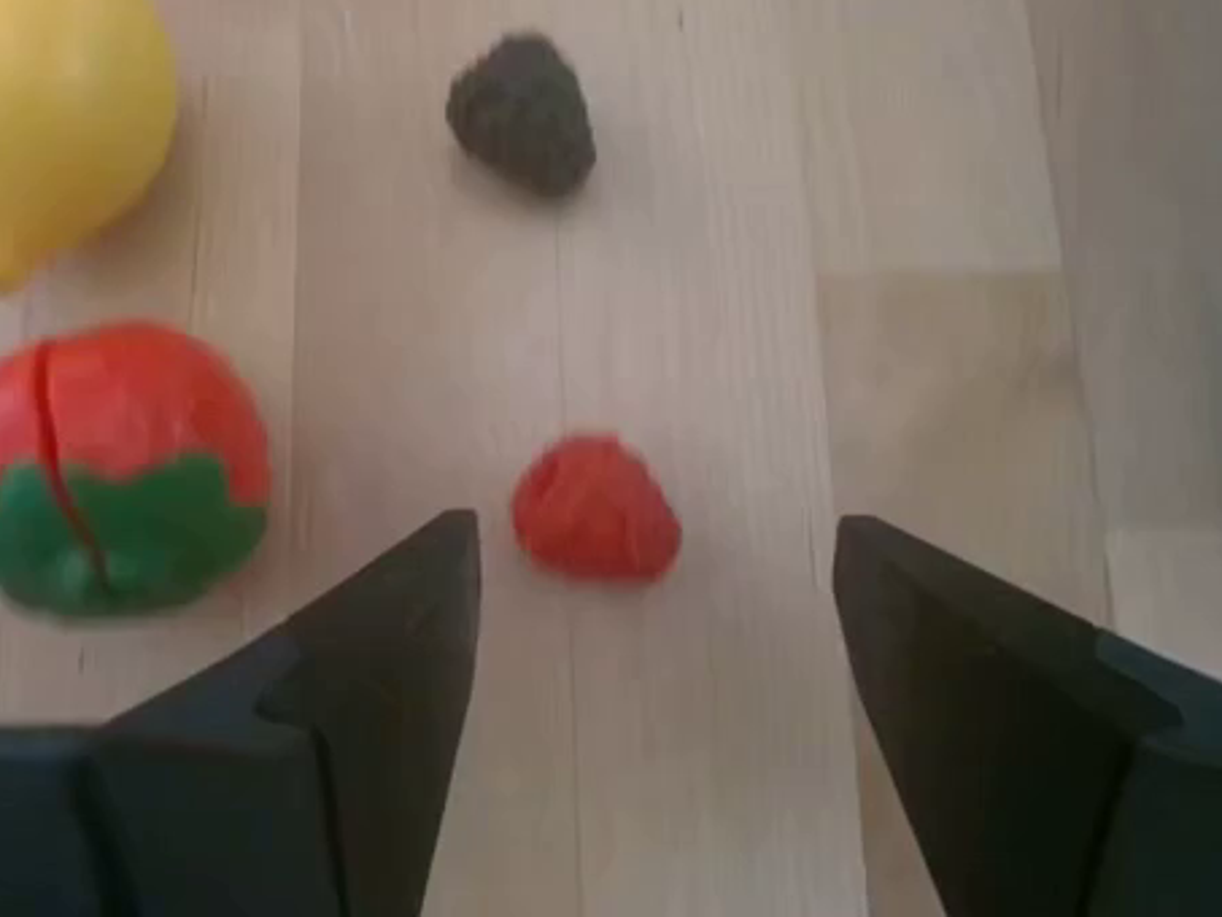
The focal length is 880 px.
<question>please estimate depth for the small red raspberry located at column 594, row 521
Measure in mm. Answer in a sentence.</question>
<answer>In this image, the depth of the small red raspberry located at column 594, row 521 is roughly 135 millimetres.</answer>
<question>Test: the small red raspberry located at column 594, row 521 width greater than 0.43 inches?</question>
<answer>yes</answer>
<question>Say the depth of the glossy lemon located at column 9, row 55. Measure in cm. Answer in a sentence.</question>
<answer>Looking through the camera, the glossy lemon located at column 9, row 55 is about 12.0 centimetres away.</answer>
